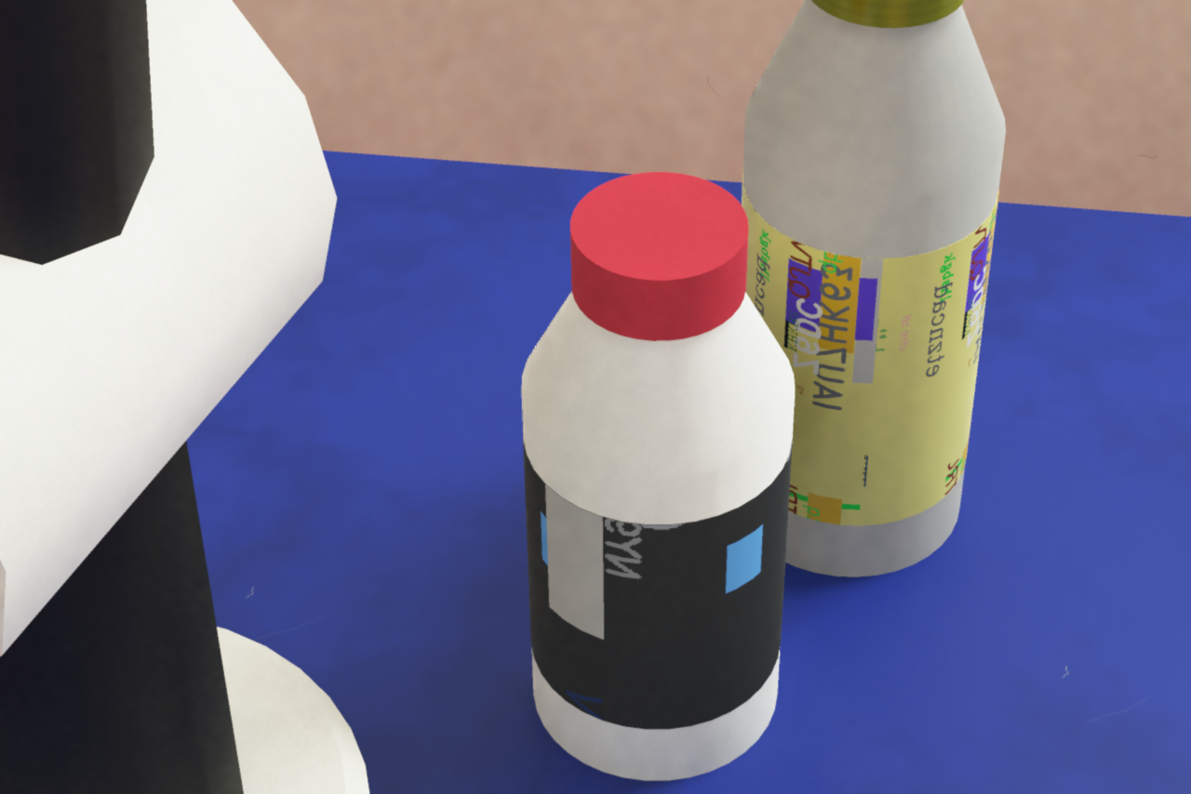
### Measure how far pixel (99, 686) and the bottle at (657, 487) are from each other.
10.4 cm

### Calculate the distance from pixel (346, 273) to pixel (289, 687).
16.8 cm

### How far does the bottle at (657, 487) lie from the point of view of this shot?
42.0 cm

